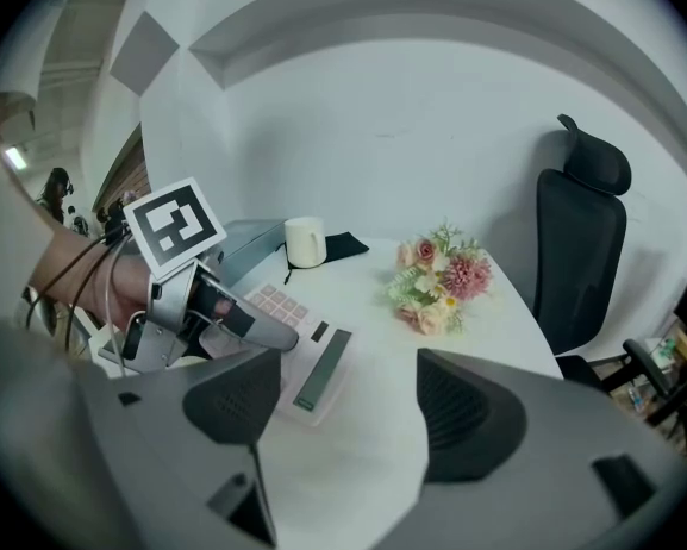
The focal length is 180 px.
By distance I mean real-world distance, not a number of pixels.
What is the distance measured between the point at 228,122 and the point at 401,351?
0.88 meters

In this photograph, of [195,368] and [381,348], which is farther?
[381,348]

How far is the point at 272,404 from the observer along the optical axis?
8.0cm

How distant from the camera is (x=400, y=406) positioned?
15.8 centimetres

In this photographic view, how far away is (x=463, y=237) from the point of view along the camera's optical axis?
477 millimetres

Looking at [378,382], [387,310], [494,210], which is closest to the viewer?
[378,382]

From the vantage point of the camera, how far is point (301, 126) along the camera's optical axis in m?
0.43

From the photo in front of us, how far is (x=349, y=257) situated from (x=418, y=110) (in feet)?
1.42

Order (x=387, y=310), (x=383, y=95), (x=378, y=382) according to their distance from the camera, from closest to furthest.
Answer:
(x=378, y=382) < (x=387, y=310) < (x=383, y=95)

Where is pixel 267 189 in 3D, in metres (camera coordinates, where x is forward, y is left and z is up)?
(0.578, 0.277, 0.305)

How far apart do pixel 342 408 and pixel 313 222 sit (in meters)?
0.35

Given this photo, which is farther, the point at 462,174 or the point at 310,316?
the point at 462,174

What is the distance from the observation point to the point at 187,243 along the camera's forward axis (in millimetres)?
110

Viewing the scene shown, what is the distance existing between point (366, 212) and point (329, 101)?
1.146 feet

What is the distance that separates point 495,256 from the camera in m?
0.47

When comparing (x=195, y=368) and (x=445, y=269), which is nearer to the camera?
(x=195, y=368)

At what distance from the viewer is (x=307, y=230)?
1.108 feet

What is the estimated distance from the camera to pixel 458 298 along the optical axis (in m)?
0.22

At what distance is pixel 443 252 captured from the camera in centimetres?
21.5

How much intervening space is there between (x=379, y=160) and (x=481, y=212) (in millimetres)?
334

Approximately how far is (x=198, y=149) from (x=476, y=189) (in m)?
0.88

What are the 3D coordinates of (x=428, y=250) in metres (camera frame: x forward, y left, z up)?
(0.223, -0.112, 0.031)

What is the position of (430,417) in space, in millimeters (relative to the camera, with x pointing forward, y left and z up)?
(70, -42, -70)
